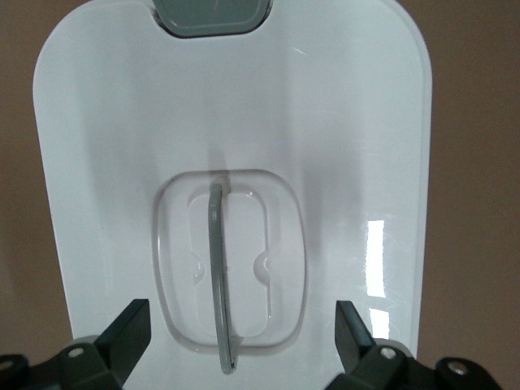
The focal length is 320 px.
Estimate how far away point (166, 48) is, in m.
0.169
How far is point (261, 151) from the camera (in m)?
0.181
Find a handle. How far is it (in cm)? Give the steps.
Location: (228, 340)
Opposite edges: (217, 178), (230, 372)
Apparent size = √((230 - 217)² + (372 - 178)²) = 194 px
True size ≈ 12.8 cm
Distance = focal length × true size / apparent size = 320 × 12.8 / 194 = 21.1 cm
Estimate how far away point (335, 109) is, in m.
0.172
